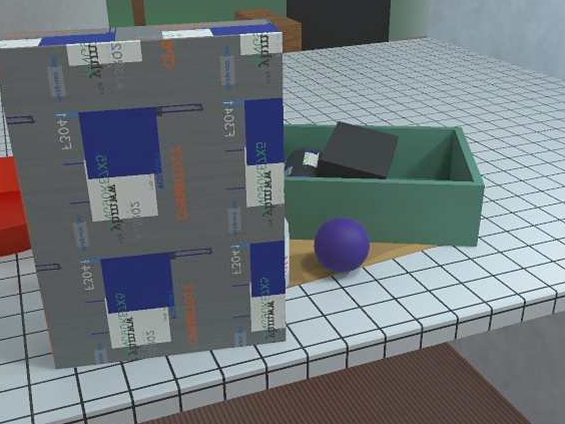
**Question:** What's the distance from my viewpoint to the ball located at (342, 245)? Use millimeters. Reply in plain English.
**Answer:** In this image, the depth of the ball located at (342, 245) is roughly 694 millimetres.

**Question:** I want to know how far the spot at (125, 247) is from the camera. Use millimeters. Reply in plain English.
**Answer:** The spot at (125, 247) appears at a camera distance of 551 millimetres.

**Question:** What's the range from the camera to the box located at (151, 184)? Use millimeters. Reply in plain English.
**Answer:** Seen from the camera, the box located at (151, 184) lies at a depth of 533 millimetres.

